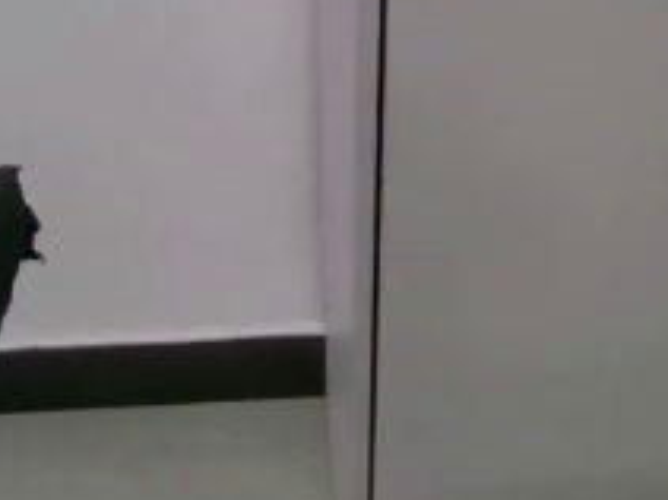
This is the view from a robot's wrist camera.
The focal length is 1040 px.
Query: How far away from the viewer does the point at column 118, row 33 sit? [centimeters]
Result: about 63.8cm
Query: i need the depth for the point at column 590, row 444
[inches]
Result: about 21.7in
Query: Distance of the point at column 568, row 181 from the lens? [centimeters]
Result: about 43.1cm
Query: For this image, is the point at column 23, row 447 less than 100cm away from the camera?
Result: yes
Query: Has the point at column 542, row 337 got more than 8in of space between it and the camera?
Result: yes
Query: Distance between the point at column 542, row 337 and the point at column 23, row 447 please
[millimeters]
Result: about 471mm
